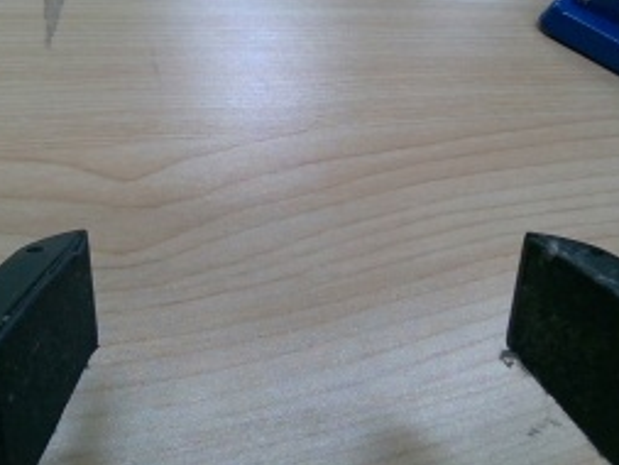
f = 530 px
[request] Which is the more distant of the point at (74, 290) and the point at (507, 162)?
[reply] The point at (507, 162)
[request] In terms of distance to the camera, which is greater: the point at (223, 231) or the point at (116, 74)?
[reply] The point at (116, 74)
[request] What depth does the camera see the point at (11, 334) at? (Unit: mm)
[reply] About 62mm
